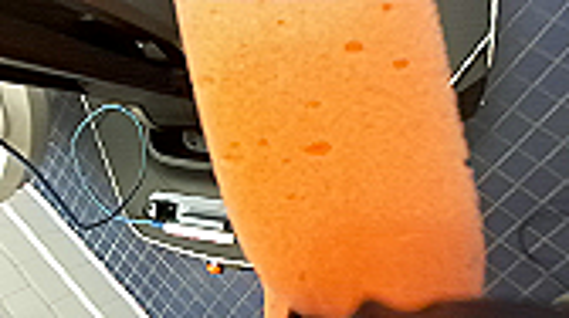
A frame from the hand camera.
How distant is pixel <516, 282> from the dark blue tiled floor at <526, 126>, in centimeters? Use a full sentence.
The dark blue tiled floor at <526, 126> and pixel <516, 282> are 31.3 cm apart.
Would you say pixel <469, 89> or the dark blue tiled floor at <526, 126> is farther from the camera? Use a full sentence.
Between pixel <469, 89> and the dark blue tiled floor at <526, 126>, the greater distance from the camera belongs to the dark blue tiled floor at <526, 126>.
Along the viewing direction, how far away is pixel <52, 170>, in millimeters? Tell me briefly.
The distance between the lens and pixel <52, 170> is 1023 mm.
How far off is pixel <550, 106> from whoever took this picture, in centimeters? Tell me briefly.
The depth of pixel <550, 106> is 54.3 cm.
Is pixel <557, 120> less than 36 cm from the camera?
no
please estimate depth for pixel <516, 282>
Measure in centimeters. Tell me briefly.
The depth of pixel <516, 282> is 59.2 cm.
